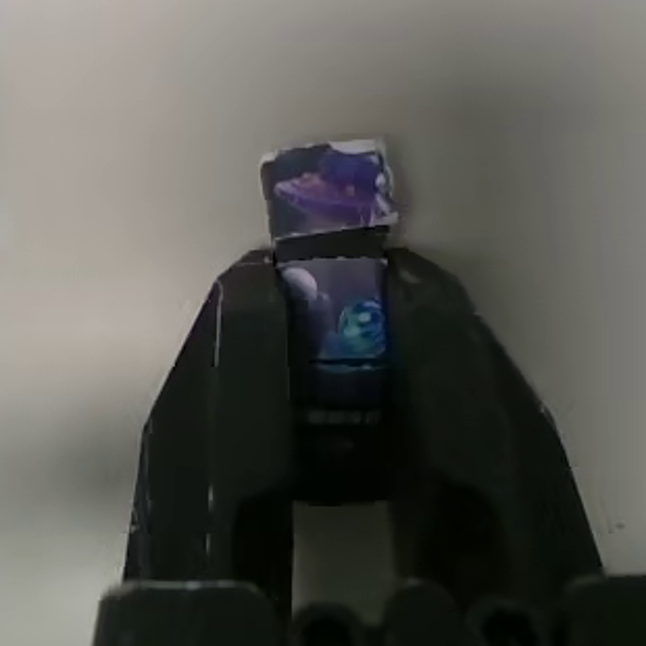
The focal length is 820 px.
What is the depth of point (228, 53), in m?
0.117
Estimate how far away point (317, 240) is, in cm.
10.6
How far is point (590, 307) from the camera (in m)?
0.110
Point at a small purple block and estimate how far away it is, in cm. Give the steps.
Location: (330, 194)
Edges: (265, 196), (391, 179)
Size in pixels = √((391 - 265)² + (196 - 179)²) = 127 px
Physical size ≈ 1.7 cm
Distance = focal length · physical size / size in pixels = 820 · 1.7 / 127 = 11.0 cm
